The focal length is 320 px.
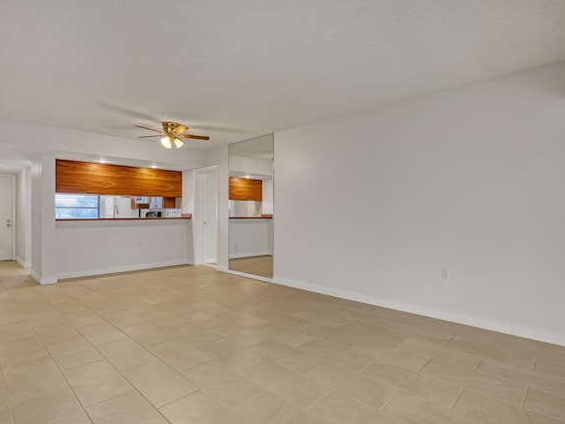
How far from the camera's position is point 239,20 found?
229 centimetres

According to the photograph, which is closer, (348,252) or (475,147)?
(475,147)

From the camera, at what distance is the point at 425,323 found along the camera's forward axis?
354 cm

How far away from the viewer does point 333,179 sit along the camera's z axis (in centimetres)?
470

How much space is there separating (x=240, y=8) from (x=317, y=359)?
2680mm

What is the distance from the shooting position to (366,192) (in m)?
4.32

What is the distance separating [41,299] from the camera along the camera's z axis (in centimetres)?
434

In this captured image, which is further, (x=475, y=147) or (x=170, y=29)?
(x=475, y=147)

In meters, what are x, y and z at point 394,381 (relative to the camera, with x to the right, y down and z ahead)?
(0.80, 1.21, 2.30)

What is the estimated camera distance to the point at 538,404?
2.07m

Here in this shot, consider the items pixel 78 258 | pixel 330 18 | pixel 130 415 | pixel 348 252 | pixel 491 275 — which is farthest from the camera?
pixel 78 258

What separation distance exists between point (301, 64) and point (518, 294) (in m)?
3.06

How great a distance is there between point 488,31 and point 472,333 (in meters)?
2.72

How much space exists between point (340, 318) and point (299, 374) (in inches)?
54.6

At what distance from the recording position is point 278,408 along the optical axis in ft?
6.47

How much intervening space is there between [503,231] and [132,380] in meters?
3.60

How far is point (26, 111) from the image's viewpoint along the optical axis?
4.26m

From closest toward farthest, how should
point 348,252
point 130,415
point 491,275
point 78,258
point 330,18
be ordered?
point 130,415 → point 330,18 → point 491,275 → point 348,252 → point 78,258

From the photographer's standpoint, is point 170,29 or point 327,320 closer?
point 170,29

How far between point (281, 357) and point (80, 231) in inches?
195

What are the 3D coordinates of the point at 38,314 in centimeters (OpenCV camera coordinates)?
(-286, 120, 370)

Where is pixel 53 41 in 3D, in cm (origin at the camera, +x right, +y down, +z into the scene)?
(-184, -137, 253)

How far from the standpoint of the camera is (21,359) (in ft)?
8.44
